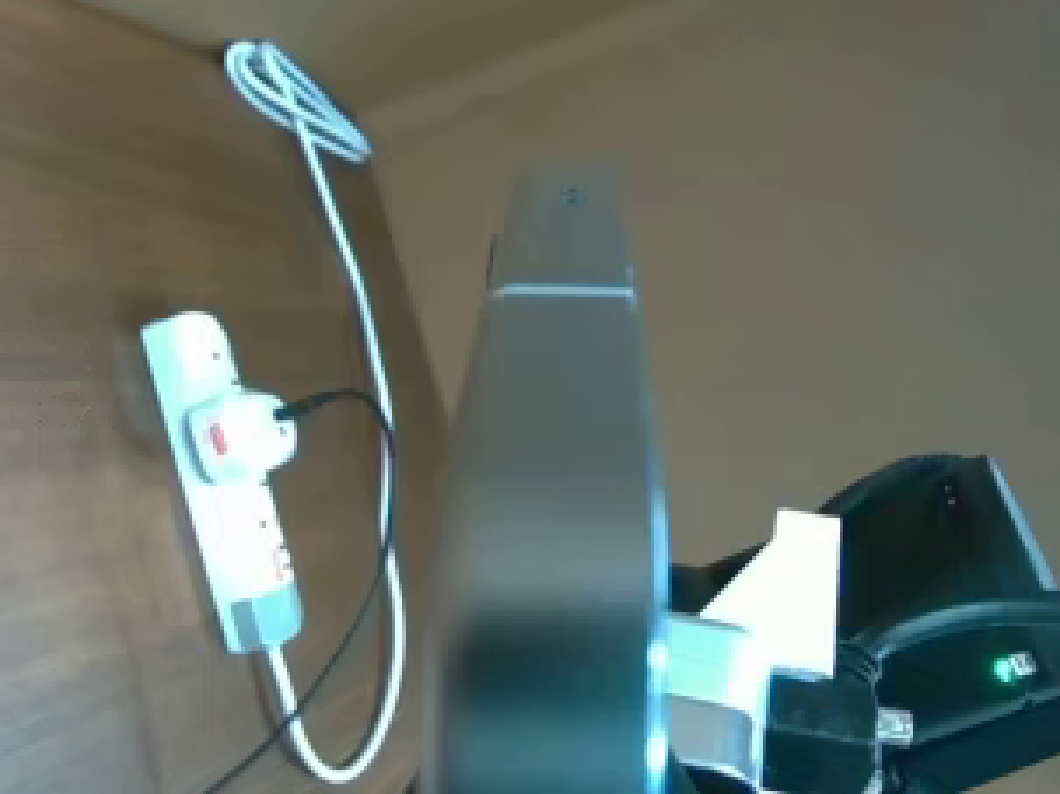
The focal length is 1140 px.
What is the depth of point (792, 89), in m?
0.963
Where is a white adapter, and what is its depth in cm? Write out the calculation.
Pixel: (229, 435)
Edges: (198, 313), (288, 637)
Size in pixels = sqrt((288 - 198)**2 + (637 - 313)**2) = 336 px
True size ~ 20.2 cm
Depth = focal length * true size / size in pixels = 1140 * 20.2 / 336 = 68.5 cm
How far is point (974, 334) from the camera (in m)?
0.925
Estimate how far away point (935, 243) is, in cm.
93.2
